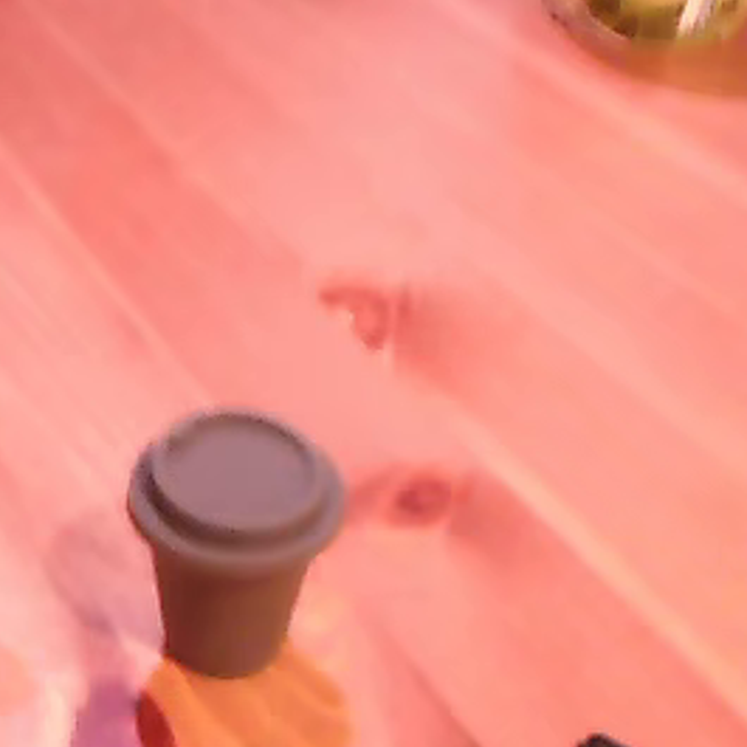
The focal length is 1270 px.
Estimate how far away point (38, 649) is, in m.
0.235
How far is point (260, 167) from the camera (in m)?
0.372
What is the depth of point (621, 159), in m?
0.382
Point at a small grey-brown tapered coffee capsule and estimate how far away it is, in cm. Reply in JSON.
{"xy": [238, 539], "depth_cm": 19.9}
